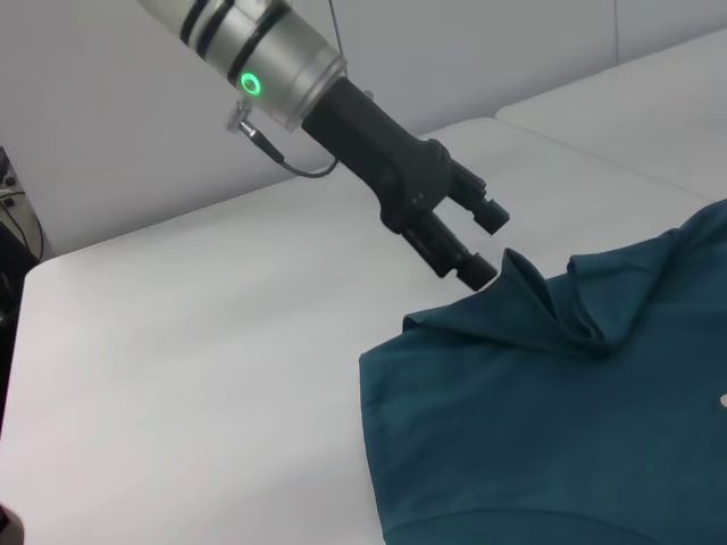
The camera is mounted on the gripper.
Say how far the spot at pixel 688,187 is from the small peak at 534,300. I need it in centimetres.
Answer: Straight line: 23.6 centimetres.
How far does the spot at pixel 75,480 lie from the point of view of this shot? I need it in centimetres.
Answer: It's 44.9 centimetres away.
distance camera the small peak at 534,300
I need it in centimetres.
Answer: Roughly 46.9 centimetres from the viewpoint.
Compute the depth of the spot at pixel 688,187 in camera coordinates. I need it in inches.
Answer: 23.9 inches.
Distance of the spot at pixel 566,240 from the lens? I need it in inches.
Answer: Close to 22.7 inches.
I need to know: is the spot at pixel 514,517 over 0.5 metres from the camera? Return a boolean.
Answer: false
